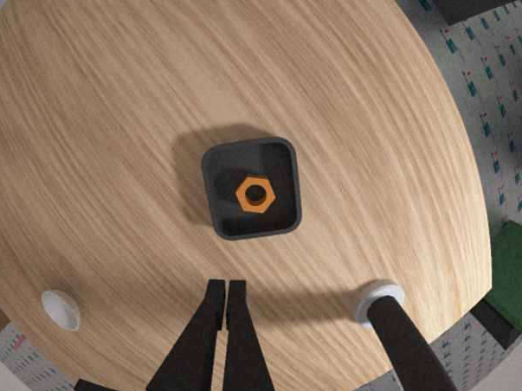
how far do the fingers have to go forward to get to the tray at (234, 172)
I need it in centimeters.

Approx. 17.1 cm.

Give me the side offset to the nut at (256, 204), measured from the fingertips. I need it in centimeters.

For the nut at (256, 204): 2.1 cm to the right.

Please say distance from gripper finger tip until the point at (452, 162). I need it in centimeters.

Approximately 37.0 cm.

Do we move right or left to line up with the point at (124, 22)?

Left.

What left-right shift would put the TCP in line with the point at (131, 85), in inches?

That's 5.3 in to the left.

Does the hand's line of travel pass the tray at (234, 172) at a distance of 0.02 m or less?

no

